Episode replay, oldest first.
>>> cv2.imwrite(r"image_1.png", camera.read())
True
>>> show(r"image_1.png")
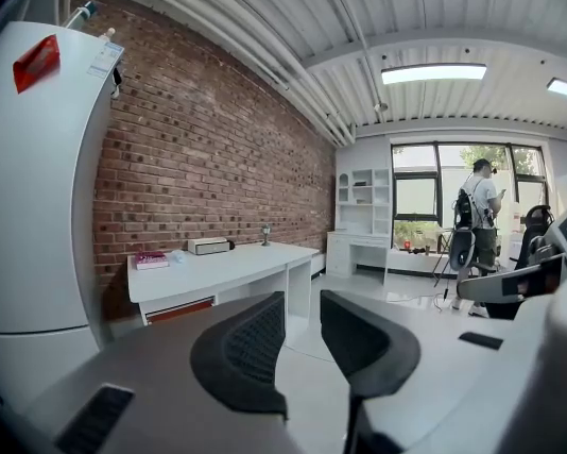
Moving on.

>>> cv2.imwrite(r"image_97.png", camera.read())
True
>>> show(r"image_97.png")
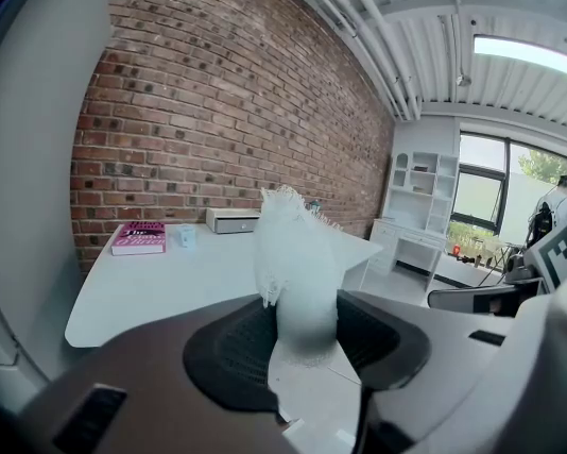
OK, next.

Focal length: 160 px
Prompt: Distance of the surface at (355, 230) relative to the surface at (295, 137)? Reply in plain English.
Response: Taking depth into account, the surface at (295, 137) and the surface at (355, 230) are 5.0ft apart.

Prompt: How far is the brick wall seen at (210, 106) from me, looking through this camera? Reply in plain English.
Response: The camera sees the brick wall seen at (210, 106) at a depth of 2.0ft.

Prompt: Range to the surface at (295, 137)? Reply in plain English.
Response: From the viewpoint of this photo, the surface at (295, 137) is 3.2ft away.

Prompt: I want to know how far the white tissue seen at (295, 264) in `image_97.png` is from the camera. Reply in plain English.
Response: The white tissue seen at (295, 264) in `image_97.png` lies at roughly 0.3ft from the camera.

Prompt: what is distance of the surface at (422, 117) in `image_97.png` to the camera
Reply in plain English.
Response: From the look of it, the surface at (422, 117) in `image_97.png` is 5.9ft from the camera.

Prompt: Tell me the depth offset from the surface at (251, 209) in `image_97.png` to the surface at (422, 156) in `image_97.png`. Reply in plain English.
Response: The depth offset of the surface at (422, 156) in `image_97.png` relative to the surface at (251, 209) in `image_97.png` is 3.0ft.

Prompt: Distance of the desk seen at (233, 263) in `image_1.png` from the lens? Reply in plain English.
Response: The range from the camera to the desk seen at (233, 263) in `image_1.png` is 2.9ft.

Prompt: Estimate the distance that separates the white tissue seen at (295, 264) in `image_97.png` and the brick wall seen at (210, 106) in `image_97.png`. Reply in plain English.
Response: distance from the white tissue seen at (295, 264) in `image_97.png` to the brick wall seen at (210, 106) in `image_97.png` is roughly 2.9ft

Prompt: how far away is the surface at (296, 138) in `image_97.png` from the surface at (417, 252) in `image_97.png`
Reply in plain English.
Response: The 3D distance between the surface at (417, 252) in `image_97.png` and the surface at (296, 138) in `image_97.png` comes to 8.6ft.

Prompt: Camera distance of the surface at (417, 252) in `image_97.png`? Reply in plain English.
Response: The z-distance from the camera to the surface at (417, 252) in `image_97.png` is 7.0ft.

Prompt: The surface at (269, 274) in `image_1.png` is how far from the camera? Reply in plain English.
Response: The camera sees the surface at (269, 274) in `image_1.png` at a depth of 3.2ft.

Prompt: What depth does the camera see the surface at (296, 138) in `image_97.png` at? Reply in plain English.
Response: The camera is separated from the surface at (296, 138) in `image_97.png` by 3.3ft.

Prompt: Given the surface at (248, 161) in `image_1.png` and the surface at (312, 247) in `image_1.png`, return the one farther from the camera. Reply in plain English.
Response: Comparing the surface at (248, 161) in `image_1.png` with the surface at (312, 247) in `image_1.png`, the object at greater depth is the surface at (312, 247) in `image_1.png`.

